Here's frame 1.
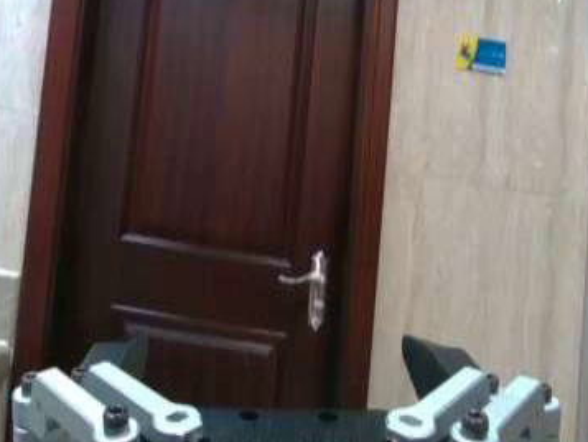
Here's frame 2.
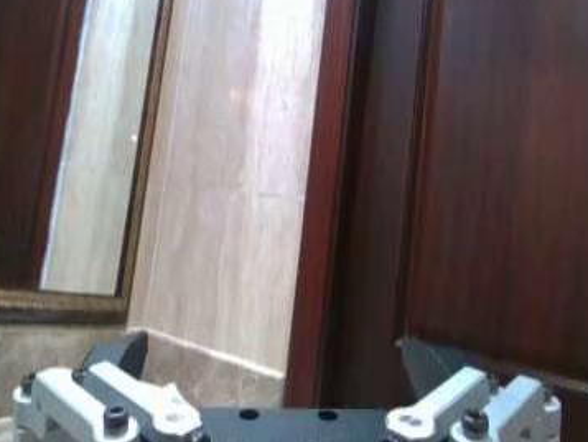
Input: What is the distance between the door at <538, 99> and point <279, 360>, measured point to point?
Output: 2 ft
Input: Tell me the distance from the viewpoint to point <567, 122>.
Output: 4 ft
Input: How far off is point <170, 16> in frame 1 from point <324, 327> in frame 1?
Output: 2 ft
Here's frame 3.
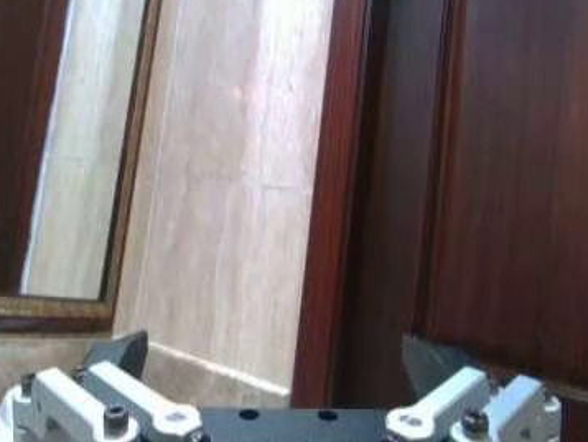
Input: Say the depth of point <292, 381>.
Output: 3 ft
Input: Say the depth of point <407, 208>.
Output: 4 ft
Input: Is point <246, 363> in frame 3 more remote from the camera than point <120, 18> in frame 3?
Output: No
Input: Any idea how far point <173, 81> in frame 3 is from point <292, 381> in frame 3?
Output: 2 ft
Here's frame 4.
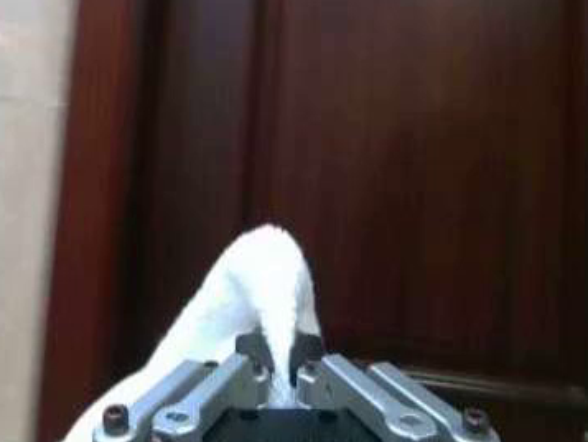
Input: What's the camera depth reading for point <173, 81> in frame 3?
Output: 4 ft
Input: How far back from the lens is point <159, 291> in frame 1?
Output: 4 ft
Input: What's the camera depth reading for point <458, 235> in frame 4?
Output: 2 ft
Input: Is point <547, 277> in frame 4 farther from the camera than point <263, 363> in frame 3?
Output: No
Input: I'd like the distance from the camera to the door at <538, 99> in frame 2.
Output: 4 ft
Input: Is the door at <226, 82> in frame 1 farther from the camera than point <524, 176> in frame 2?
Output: Yes
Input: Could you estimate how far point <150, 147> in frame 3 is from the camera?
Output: 4 ft
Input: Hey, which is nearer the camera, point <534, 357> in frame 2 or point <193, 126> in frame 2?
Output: Point <534, 357> in frame 2
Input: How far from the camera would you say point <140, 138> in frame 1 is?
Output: 4 ft
